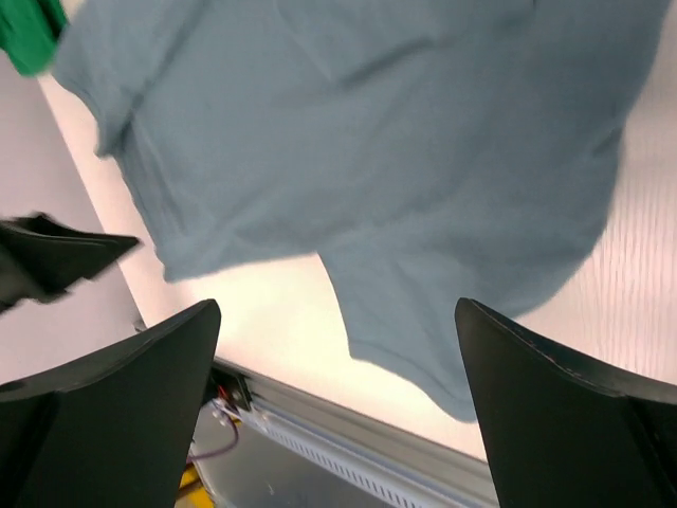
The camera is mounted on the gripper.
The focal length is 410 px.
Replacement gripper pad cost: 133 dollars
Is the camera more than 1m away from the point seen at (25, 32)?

Nope

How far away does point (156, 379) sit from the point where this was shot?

~0.100m

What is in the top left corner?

It is a piece of bright green material, only partly in view.

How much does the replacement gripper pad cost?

The replacement gripper pad costs 133 dollars.

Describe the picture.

A blue-grey garment lies spread on a pale tabletop, with dark gripper fingers at the bottom, another dark pointed gripper part at the left, and a metal rail along the table's edge.

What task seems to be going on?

Folding or flattening a garment

